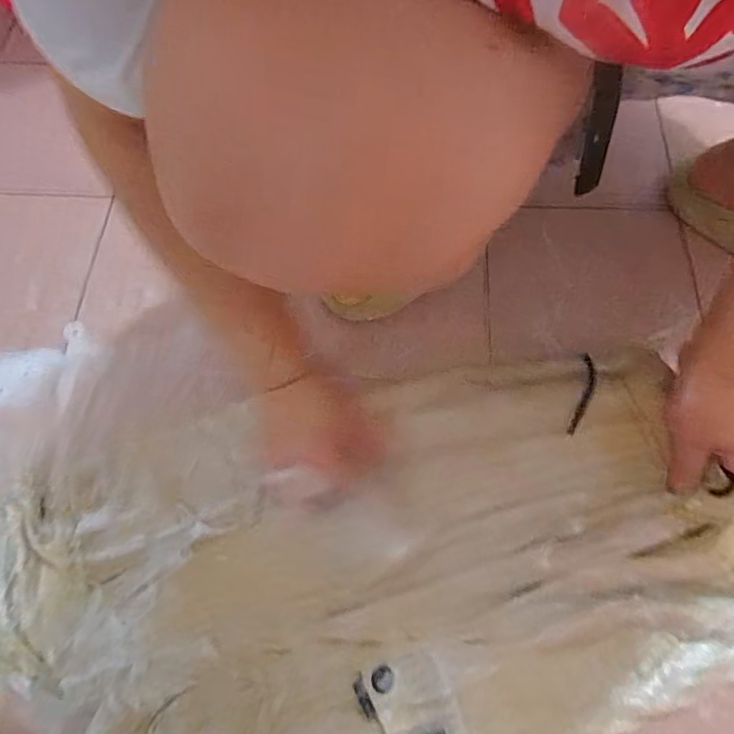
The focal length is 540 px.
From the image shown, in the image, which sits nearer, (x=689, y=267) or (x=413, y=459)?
(x=413, y=459)

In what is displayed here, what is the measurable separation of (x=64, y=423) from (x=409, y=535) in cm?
32.4

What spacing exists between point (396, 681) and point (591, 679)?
0.14 metres

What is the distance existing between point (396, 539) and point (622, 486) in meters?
0.18

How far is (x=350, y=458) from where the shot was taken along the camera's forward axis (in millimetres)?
448

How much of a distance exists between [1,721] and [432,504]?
0.35m

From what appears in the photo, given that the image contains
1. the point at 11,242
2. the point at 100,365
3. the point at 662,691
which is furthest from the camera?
the point at 11,242

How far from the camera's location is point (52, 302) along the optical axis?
21.61 inches

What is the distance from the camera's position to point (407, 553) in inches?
16.65

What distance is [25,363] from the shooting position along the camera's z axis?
0.51 meters

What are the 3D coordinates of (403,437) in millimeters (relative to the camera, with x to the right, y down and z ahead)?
(32, 59, 458)

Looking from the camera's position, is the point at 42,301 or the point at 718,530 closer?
the point at 718,530

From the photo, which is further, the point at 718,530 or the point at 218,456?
the point at 218,456

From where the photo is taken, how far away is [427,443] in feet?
1.49

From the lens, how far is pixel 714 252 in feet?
1.66

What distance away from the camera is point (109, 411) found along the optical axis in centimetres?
49.7

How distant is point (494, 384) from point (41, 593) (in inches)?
15.78

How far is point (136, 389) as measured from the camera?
50.4 centimetres

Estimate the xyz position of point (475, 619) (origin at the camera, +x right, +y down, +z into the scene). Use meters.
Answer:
(0.082, 0.190, 0.405)

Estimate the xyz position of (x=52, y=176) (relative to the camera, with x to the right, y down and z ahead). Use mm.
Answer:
(-347, -212, 606)

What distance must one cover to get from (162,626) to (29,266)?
38.5 centimetres

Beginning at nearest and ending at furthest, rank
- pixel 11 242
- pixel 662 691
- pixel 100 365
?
pixel 662 691 < pixel 100 365 < pixel 11 242

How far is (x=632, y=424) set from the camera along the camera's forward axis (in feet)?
1.37
